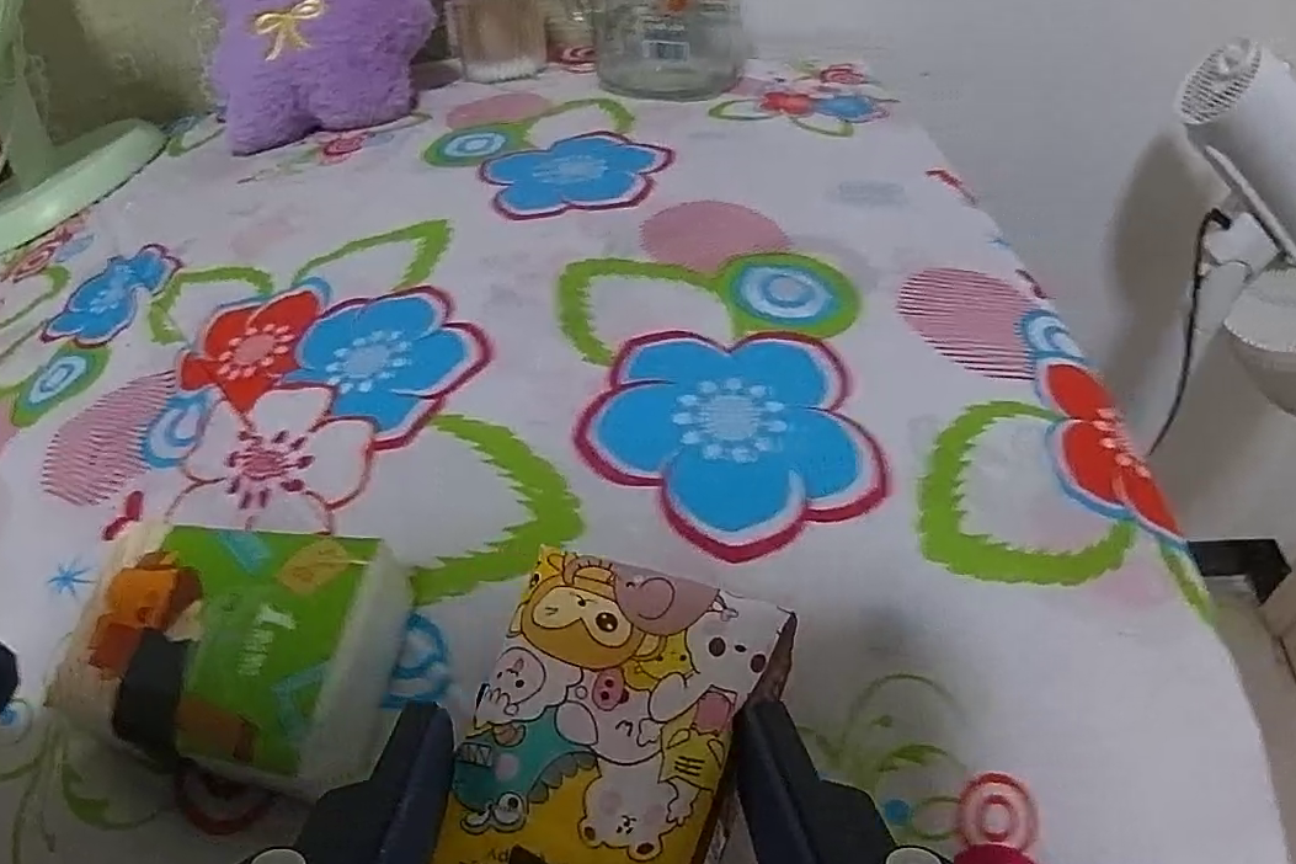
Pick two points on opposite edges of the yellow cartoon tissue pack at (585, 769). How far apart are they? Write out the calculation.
True size ≈ 4.4 cm
Endpoints: (468, 727), (726, 821)
Size in pixels = √((726 − 468)² + (821 − 727)²) = 275 px
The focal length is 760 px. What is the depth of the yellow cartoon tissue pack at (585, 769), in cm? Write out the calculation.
Depth = focal length × true size ÷ size in pixels = 760 × 4.4 ÷ 275 = 12.2 cm
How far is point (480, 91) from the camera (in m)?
0.396
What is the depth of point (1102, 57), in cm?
41.0
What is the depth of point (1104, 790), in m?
0.124
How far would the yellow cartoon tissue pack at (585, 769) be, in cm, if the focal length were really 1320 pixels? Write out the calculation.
Depth = focal length × true size ÷ size in pixels = 1320 × 4.4 ÷ 275 = 21.1 cm
